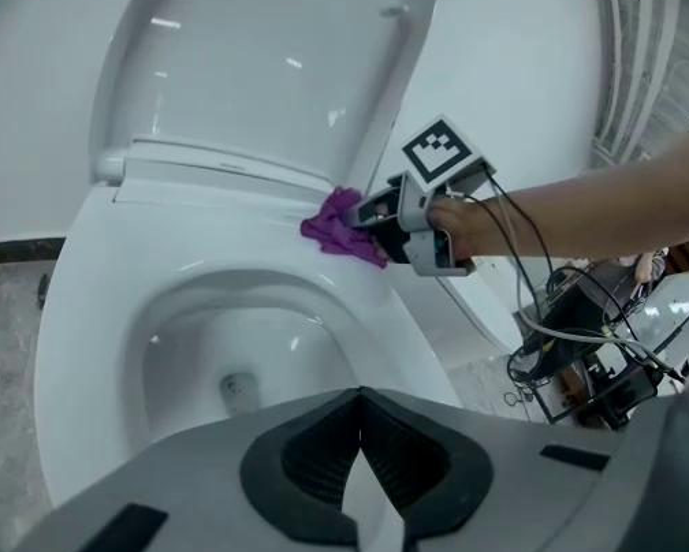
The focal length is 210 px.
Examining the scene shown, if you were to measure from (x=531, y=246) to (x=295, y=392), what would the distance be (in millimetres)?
422

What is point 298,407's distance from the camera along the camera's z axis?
0.08 metres

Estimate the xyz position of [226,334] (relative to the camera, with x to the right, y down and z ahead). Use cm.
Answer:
(-19.6, 9.4, 31.3)

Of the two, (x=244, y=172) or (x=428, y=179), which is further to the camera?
(x=244, y=172)

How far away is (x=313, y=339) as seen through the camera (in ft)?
1.20

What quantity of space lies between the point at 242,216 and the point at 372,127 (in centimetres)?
26.5

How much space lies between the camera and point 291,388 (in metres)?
0.35

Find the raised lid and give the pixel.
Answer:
[278,59]

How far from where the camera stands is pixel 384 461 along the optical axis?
0.08m

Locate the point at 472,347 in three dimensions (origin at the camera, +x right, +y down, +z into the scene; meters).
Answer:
(0.374, 0.209, 0.528)

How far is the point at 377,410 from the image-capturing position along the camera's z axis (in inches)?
3.26

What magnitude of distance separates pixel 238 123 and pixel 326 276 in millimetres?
250

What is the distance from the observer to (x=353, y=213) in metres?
0.27

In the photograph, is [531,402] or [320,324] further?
[531,402]

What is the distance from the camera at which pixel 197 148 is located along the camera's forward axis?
225 millimetres

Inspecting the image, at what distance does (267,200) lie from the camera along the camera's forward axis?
11.25 inches

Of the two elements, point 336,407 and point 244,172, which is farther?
point 244,172

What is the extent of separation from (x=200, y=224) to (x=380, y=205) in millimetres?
209
